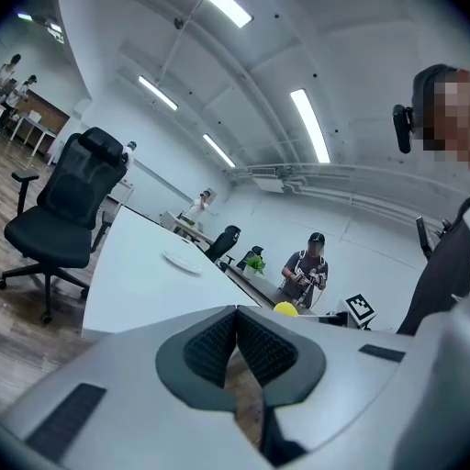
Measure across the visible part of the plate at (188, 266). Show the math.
Real size ≈ 16.2 cm
Edge pixels: (162, 252), (200, 273)
Apparent size = sqrt((200 - 162)^2 + (273 - 252)^2) = 43 px
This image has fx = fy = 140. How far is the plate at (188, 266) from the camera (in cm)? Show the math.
Depth = focal length * real size / apparent size = 140 * 16.2 / 43 = 52.7 cm
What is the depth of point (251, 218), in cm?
404.2
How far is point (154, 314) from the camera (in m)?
0.211
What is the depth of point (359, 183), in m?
2.255
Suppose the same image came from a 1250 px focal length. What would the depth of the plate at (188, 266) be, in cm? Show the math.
Depth = focal length * real size / apparent size = 1250 * 16.2 / 43 = 470.9 cm
